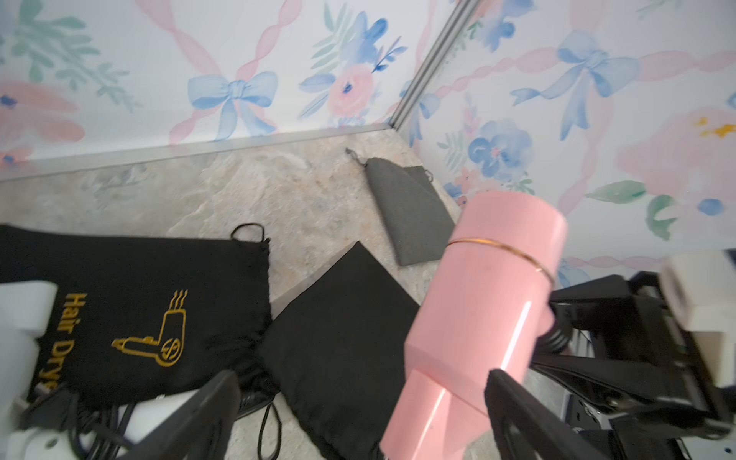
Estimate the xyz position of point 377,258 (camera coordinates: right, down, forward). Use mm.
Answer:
(25, 41, 456)

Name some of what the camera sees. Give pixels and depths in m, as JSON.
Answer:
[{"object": "grey pouch", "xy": [406, 211], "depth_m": 0.548}]

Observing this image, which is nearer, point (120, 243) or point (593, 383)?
point (593, 383)

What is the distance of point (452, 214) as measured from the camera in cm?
67.0

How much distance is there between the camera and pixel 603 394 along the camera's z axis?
0.557ft

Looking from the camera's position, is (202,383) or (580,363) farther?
(202,383)

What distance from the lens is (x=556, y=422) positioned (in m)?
0.068

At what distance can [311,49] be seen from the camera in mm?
443

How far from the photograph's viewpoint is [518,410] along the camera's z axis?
75 mm

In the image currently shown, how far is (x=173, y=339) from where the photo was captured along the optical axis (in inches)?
10.49

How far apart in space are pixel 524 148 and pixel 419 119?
0.965 ft

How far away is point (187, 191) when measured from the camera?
1.202ft

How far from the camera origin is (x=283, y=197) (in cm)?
44.0

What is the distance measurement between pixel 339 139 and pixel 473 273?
534mm

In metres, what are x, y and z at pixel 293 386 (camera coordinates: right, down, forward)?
(-0.076, 0.157, 0.284)

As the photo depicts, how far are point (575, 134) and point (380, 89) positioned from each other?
0.445 meters

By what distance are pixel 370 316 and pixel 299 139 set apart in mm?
377

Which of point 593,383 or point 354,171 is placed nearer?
point 593,383
